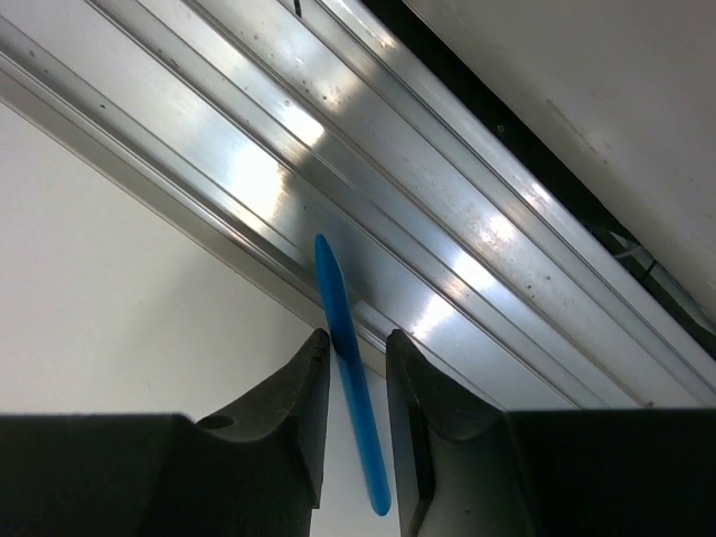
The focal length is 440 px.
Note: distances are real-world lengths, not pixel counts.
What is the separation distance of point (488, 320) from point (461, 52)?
0.338 feet

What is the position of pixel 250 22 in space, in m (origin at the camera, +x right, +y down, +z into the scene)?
(-0.036, -0.079, 0.139)

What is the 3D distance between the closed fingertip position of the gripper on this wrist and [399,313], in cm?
2.6

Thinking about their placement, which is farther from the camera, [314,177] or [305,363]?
[314,177]

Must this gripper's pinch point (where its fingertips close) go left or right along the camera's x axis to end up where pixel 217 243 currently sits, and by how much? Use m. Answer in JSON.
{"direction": "left", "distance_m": 0.047}

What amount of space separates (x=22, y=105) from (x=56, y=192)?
0.025 metres

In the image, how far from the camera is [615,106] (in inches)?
6.70

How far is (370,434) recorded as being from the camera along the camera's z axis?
150mm

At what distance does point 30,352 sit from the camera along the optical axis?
0.151 metres

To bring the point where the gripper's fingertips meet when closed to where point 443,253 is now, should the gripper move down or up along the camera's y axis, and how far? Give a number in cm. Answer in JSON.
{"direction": "up", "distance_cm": 3.0}

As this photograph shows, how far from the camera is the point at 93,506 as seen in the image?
0.029m

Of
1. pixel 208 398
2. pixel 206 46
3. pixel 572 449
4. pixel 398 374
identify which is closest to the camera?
pixel 572 449

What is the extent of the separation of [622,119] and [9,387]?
25.1cm

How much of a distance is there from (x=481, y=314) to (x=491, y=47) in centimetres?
10.1

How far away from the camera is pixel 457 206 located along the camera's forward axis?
0.172 m

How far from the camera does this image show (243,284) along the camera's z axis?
14.4cm

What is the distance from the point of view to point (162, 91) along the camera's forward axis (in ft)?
0.448

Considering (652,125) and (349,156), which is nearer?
(349,156)

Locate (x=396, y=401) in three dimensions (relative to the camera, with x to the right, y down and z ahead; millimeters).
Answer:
(8, 33, 112)

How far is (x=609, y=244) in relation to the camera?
0.637 feet

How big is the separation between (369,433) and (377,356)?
29 mm

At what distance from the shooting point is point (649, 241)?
0.633ft

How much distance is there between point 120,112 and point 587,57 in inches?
6.53

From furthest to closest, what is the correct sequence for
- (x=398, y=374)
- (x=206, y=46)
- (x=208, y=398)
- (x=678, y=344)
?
(x=678, y=344) → (x=208, y=398) → (x=206, y=46) → (x=398, y=374)

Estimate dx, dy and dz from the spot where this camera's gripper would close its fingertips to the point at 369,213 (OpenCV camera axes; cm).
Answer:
(0.4, -4.4, 0.9)

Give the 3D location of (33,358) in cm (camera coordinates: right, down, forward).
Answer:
(-11.5, 3.0, 15.1)
